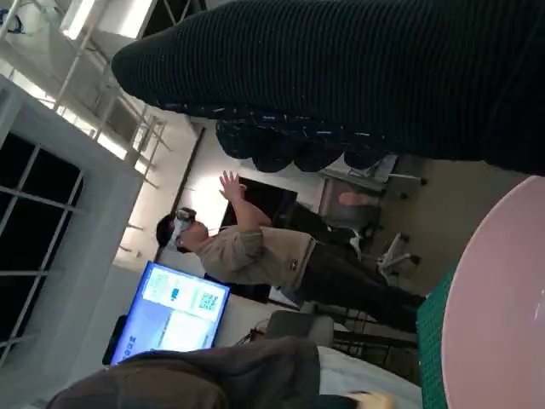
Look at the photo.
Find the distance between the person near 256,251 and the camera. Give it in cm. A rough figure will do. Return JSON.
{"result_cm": 132}
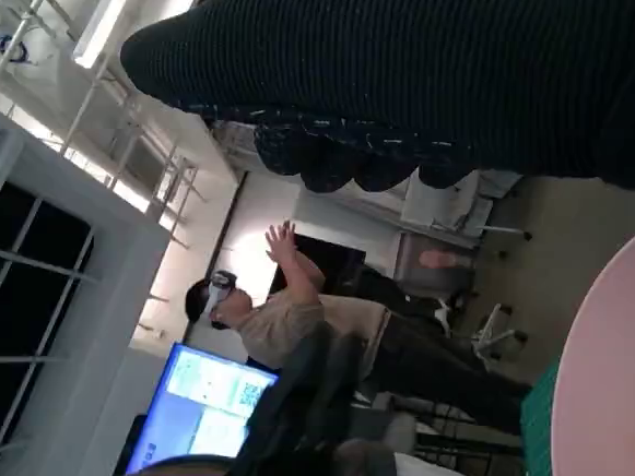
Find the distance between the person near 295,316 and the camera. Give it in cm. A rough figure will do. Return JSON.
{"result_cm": 137}
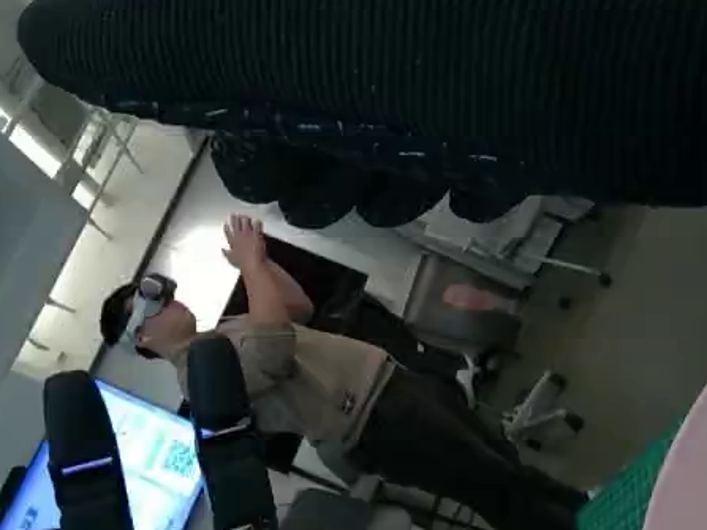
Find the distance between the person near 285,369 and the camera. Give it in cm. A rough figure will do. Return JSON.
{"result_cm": 124}
